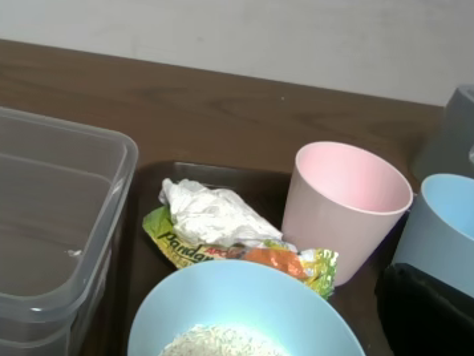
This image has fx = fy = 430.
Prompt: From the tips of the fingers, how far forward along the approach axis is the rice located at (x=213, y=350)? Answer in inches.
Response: approximately 3.6 inches

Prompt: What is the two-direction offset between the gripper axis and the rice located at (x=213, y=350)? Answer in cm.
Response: right 2.2 centimeters, down 14.1 centimeters

